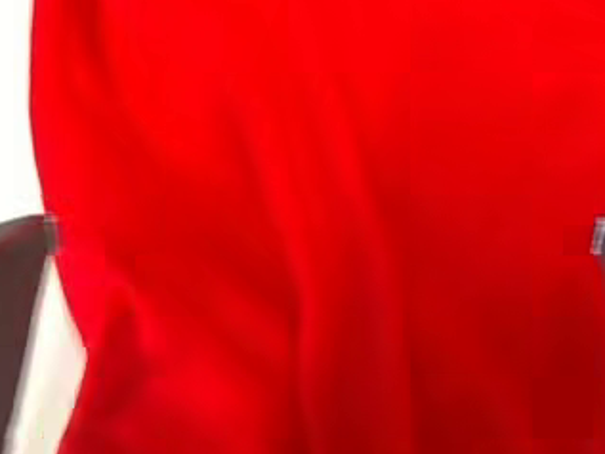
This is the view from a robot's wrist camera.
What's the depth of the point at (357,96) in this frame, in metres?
about 0.151m
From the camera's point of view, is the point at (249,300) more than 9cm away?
yes
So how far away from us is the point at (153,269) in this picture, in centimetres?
about 14.7cm
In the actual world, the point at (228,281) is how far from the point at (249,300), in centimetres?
about 0.6cm
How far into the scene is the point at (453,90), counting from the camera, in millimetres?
about 145mm
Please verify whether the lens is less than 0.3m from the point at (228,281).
yes
